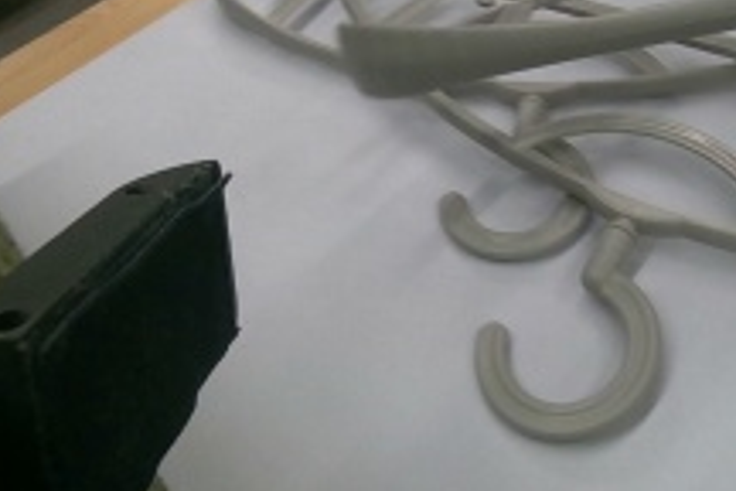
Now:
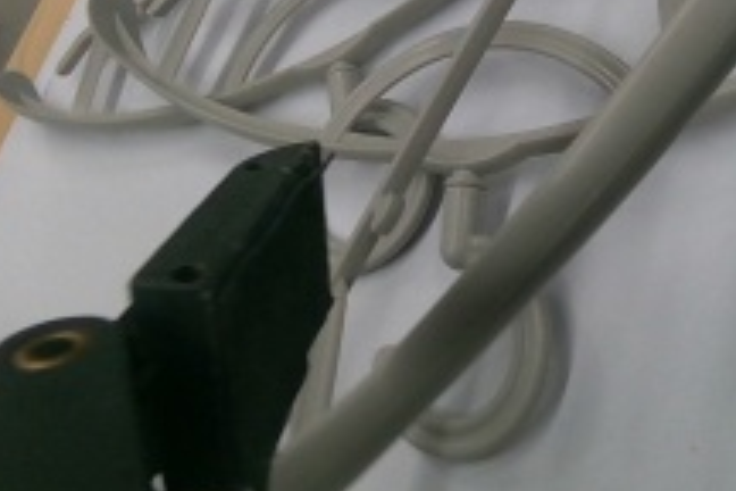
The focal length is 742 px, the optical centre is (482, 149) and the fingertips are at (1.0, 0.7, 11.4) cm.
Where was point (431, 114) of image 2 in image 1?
[601, 170]
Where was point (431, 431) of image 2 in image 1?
[510, 396]
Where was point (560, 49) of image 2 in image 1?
out of view
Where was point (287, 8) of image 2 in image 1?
[510, 37]
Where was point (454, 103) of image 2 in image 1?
[635, 170]
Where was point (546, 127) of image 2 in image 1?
[710, 221]
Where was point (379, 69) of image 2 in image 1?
[568, 118]
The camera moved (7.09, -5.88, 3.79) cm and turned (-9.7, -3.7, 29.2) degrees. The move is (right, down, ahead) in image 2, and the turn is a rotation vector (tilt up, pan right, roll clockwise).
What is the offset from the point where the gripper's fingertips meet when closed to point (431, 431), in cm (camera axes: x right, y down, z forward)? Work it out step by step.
In image 1: (510, 396)
Lens distortion: small
With the camera's turn undone = (510, 396) rotated by (9.7, 3.7, -29.2) degrees = (638, 214)
Disparity in y = 214 - 431 = -217 px
Pixels from centre = 214 - 149 = 65 px
Depth = (focal length * move down - pixels from centre * move ahead) / disparity = (742 * (-5.88) - 65 * 3.79) / (-217) = (-4362.96 - 246.35) / (-217) = -4609.31 / (-217) = 21.2 cm
Right of the camera = (x - centre x) * depth / focal length = (431 - 482) * 21.2 / 742 = -1.5 cm
Down from the camera = (y - centre y) * depth / focal length = (431 - 149) * 21.2 / 742 = 8.1 cm
Offset = (right, down, depth) - fingertips = (-1.5, 8.1, 21.2) - (1.0, 0.7, 11.4) = (-2.5, 7.4, 9.8) cm
Between the fingers? no
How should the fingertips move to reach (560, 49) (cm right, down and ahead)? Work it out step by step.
In image 1: out of view, so can't triangulate
Depth ~ 23.1 cm
Right of the camera = (x - centre x) * depth / focal length = (560 - 482) * 23.1 / 742 = 2.4 cm
Down from the camera = (y - centre y) * depth / focal length = (49 - 149) * 23.1 / 742 = -3.1 cm
Offset = (right, down, depth) - fingertips = (2.4, -3.1, 23.1) - (1.0, 0.7, 11.4) = (1.4, -3.8, 11.7) cm
Between the fingers? no
